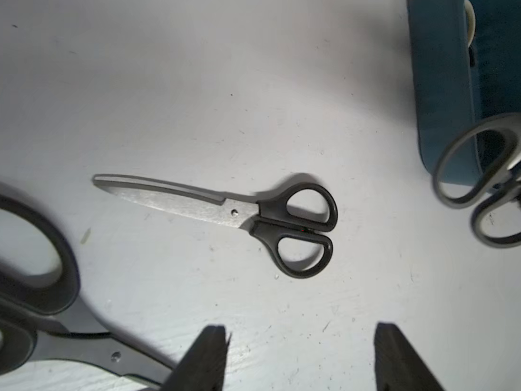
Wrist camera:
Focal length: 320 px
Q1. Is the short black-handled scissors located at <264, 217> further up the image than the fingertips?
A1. Yes

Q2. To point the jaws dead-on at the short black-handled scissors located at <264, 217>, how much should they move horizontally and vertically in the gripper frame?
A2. Left: 1.0 inches; down: 2.0 inches

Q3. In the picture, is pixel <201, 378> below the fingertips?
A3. Yes

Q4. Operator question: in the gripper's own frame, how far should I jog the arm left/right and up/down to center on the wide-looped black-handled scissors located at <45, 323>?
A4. Left: 4.9 inches; down: 1.9 inches

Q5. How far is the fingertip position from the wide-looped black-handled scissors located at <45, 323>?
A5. 5.5 inches

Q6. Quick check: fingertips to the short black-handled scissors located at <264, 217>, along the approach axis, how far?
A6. 4.8 inches

